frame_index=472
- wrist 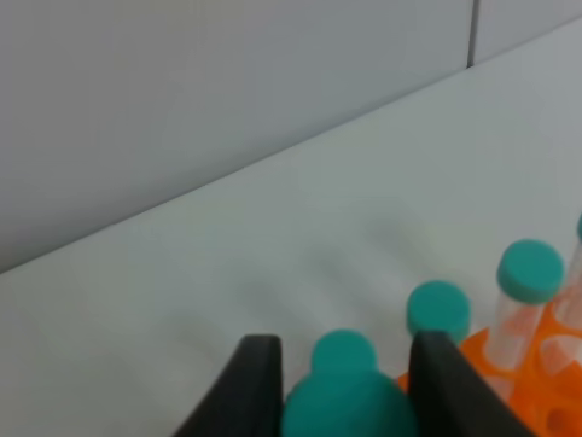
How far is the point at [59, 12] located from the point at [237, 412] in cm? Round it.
roughly 28 cm
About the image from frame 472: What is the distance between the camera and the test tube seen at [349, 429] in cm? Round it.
roughly 10 cm
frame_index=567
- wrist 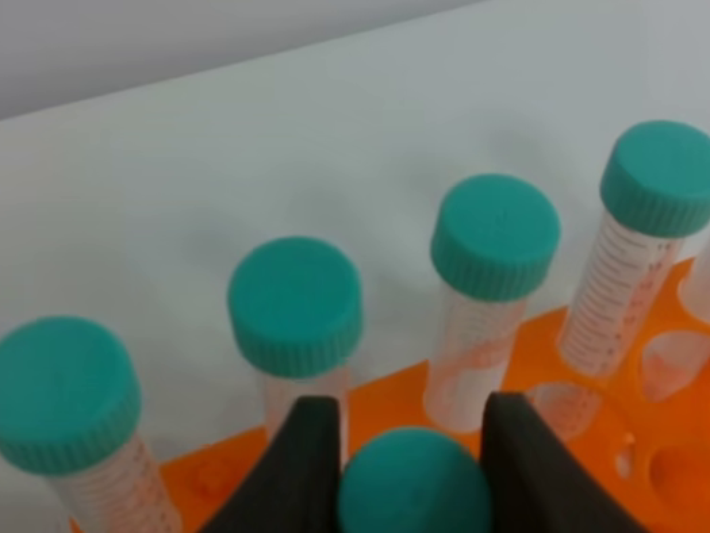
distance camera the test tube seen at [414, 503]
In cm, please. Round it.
roughly 11 cm
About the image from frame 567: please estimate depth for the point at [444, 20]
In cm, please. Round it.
roughly 36 cm
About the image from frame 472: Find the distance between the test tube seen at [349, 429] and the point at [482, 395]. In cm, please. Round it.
roughly 2 cm
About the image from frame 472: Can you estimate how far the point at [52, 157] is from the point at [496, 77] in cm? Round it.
roughly 28 cm
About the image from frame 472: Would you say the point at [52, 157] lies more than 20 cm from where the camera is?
yes
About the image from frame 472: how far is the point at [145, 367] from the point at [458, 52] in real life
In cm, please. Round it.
roughly 28 cm
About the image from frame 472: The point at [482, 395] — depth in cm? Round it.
roughly 10 cm
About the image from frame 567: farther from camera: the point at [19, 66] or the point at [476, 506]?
the point at [19, 66]
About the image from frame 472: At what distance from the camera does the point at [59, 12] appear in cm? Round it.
roughly 33 cm
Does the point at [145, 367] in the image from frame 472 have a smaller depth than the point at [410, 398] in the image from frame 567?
no
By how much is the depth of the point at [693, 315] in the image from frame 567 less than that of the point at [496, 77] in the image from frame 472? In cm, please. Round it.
28 cm
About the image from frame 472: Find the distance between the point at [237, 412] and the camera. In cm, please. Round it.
roughly 9 cm
